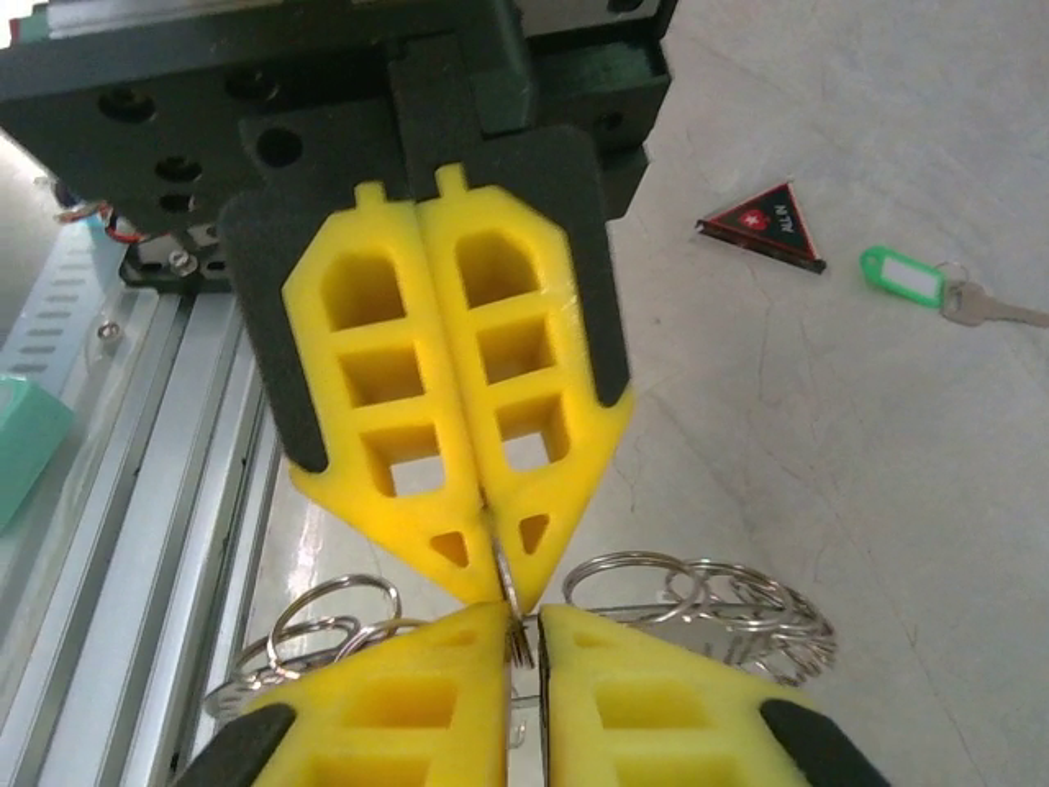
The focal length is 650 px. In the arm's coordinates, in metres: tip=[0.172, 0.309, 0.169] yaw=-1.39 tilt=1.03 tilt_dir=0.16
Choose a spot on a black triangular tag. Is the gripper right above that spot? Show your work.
Black triangular tag: at (766, 225)
Spot straight below the gripper: (510, 736)
Error right in the image ≈ 0.136 m
Error up in the image ≈ 0.242 m
Image right, in the arm's axes = (cos(yaw), sin(yaw)) = (cos(-1.39), sin(-1.39)) = (0.180, -0.984)
Image up, in the arm's axes = (-sin(yaw), cos(yaw)) = (0.984, 0.180)
Move = error right × image right + error up × image up = 0.136 × (0.180, -0.984) + 0.242 × (0.984, 0.180) = (0.263, -0.090) m
New position = tip + move = (0.172, 0.309) + (0.263, -0.090) = (0.435, 0.219) m
Distance to move = √(0.263² + (-0.090)²) = 0.278 m
Lined up (within 0.02 m)? 0.278 ≥ 0.02, so no
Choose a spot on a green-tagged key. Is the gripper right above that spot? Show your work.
Green-tagged key: at (890, 269)
Spot straight below the gripper: (510, 736)
Error right in the image ≈ 0.192 m
Error up in the image ≈ 0.208 m
Image right, in the arm's axes = (cos(yaw), sin(yaw)) = (cos(-1.39), sin(-1.39)) = (0.180, -0.984)
Image up, in the arm's axes = (-sin(yaw), cos(yaw)) = (0.984, 0.180)
Move = error right × image right + error up × image up = 0.192 × (0.180, -0.984) + 0.208 × (0.984, 0.180) = (0.239, -0.151) m
New position = tip + move = (0.172, 0.309) + (0.239, -0.151) = (0.411, 0.158) m
Distance to move = √(0.239² + (-0.151)²) = 0.283 m
Lined up (within 0.02 m)? 0.283 ≥ 0.02, so no
